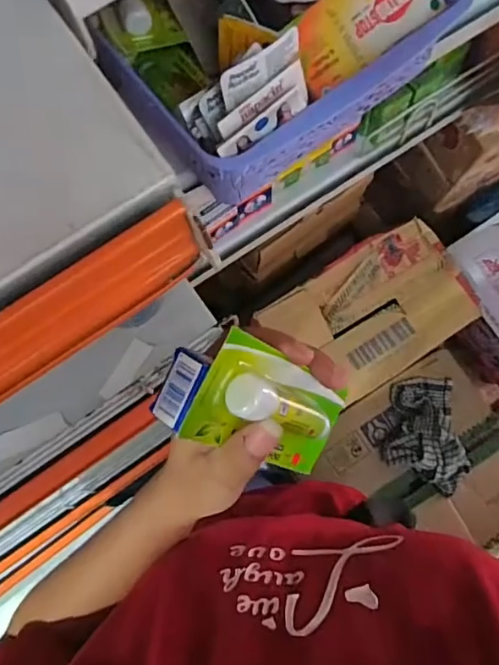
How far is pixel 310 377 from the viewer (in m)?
0.248

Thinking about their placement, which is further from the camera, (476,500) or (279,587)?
(476,500)

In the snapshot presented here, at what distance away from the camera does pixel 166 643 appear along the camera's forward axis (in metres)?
0.243

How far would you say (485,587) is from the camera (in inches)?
9.87

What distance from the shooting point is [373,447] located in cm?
103.0

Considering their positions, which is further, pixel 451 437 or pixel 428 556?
pixel 451 437

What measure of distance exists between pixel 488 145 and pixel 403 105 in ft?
0.971

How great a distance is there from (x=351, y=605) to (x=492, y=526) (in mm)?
889

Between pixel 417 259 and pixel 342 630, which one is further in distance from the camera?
pixel 417 259

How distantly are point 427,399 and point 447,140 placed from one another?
1.595 feet

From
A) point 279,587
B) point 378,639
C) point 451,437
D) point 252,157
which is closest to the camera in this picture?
point 378,639

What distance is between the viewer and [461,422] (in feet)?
3.590

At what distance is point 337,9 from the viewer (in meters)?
0.333

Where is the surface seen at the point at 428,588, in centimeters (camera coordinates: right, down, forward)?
(8.9, 12.7, 25.5)

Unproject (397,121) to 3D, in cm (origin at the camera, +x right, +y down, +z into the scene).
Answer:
(16.9, -24.0, 58.5)

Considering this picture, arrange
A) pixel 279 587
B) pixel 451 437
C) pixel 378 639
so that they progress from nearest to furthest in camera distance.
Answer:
1. pixel 378 639
2. pixel 279 587
3. pixel 451 437

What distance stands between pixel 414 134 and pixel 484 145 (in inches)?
8.81

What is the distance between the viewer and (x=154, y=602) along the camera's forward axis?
26.7cm

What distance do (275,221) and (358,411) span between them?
1.773 ft

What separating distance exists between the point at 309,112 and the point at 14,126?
17.6cm

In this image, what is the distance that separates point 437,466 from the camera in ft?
3.165

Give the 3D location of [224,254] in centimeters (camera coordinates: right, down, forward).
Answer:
(-2.9, -9.0, 59.3)

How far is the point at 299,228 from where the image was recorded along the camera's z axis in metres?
0.866
